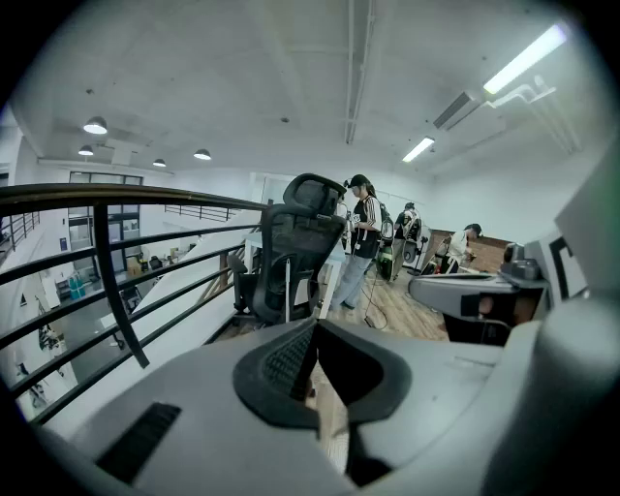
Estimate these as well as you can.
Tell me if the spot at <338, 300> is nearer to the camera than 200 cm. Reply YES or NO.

YES

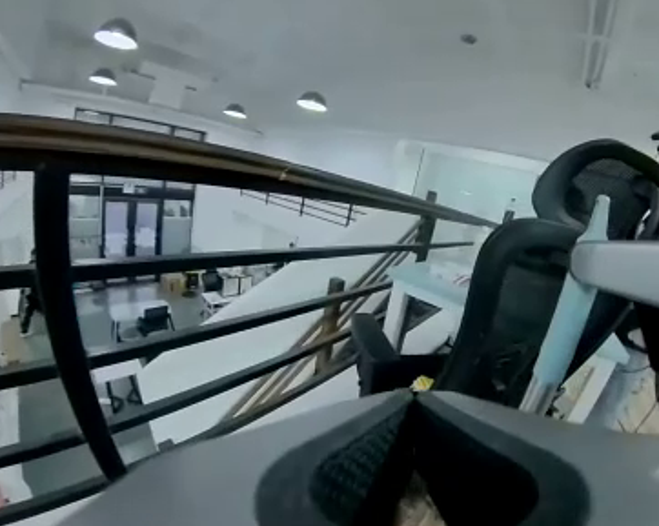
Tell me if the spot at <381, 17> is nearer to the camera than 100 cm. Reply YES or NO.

NO

